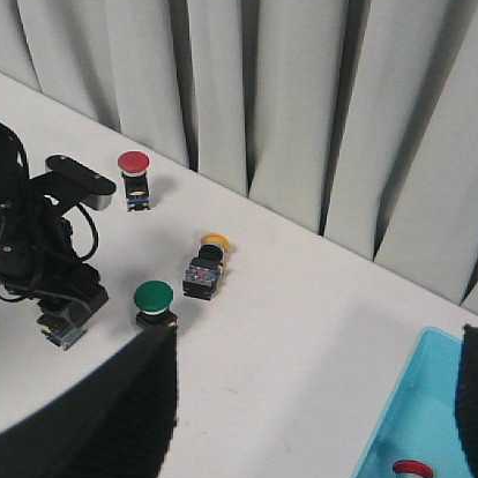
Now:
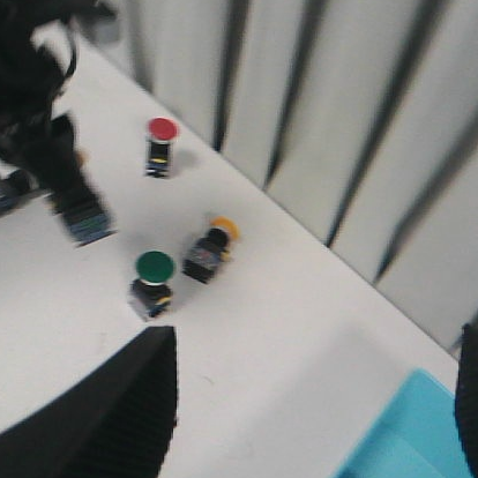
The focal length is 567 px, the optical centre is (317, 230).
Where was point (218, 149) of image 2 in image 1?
[194, 168]
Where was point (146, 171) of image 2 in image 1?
[127, 207]
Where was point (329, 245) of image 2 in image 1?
[322, 233]
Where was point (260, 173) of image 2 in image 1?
[239, 181]
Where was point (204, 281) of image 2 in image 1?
[207, 297]
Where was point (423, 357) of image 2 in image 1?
[434, 318]
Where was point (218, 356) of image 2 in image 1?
[237, 364]
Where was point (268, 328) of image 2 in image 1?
[279, 326]
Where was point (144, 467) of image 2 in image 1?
on the gripper
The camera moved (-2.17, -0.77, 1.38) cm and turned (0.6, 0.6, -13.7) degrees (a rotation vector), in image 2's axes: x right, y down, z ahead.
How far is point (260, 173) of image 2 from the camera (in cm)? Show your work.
Same point in image 1: (239, 181)
Lens distortion: small
Without the rotation = (239, 181) rotated by (-0.6, -0.6, 13.7) degrees = (246, 169)
Parallax in x = 246 - 260 = -14 px
Pixels from centre = 246 - 317 = -71 px
Depth = (focal length * move right - pixels from centre * move ahead) / parallax = (567 * (-2.17) - (-71) * 1.38) / (-14) = (-1230.39 - (-97.98)) / (-14) = -1132.41 / (-14) = 80.9 cm
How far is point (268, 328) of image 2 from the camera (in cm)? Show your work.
Same point in image 1: (279, 326)
Lens distortion: small
Without the rotation = (279, 326) rotated by (-0.6, -0.6, 13.7) degrees = (251, 320)
Parallax in x = 251 - 268 = -17 px
Pixels from centre = 251 - 317 = -66 px
Depth = (focal length * move right - pixels from centre * move ahead) / parallax = (567 * (-2.17) - (-66) * 1.38) / (-17) = (-1230.39 - (-91.08)) / (-17) = -1139.31 / (-17) = 67.0 cm
